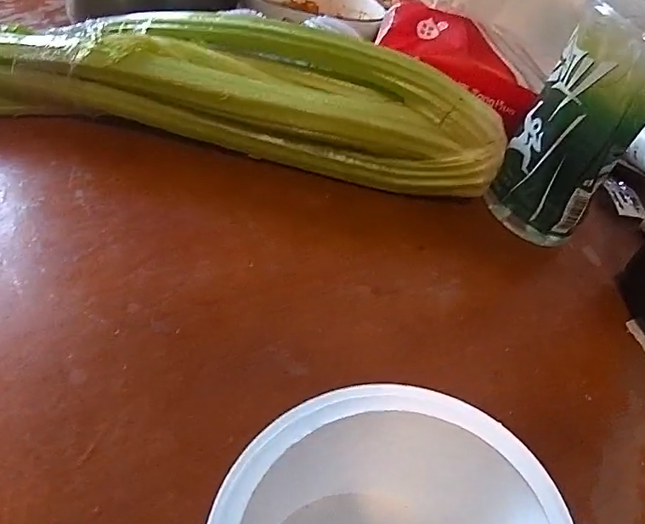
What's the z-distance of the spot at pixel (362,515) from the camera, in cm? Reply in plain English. The estimated depth of the spot at pixel (362,515) from the camera is 14.5 centimetres.
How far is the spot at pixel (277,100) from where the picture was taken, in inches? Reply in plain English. From where the picture was taken, the spot at pixel (277,100) is about 10.2 inches away.
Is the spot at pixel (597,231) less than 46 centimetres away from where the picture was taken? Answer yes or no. Yes
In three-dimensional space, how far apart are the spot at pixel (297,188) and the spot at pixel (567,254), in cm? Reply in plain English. The distance separating the spot at pixel (297,188) and the spot at pixel (567,254) is roughly 18.2 centimetres.
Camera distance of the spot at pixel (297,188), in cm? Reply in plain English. The estimated depth of the spot at pixel (297,188) from the camera is 28.4 centimetres.
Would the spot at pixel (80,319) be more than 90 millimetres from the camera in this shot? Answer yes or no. Yes
